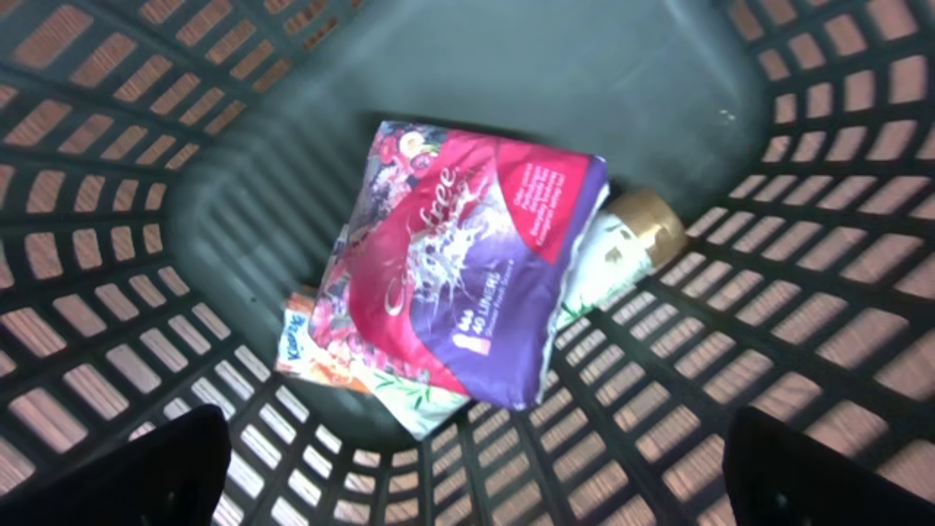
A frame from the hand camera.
The magenta-and-purple packet: how far in front of the fingers, along the direction the hand points?
A: 18.9 cm
B: 13.4 cm
B: 13.4 cm
how much to nudge the hand left or right for the magenta-and-purple packet
Give it in cm.
0.4 cm to the left
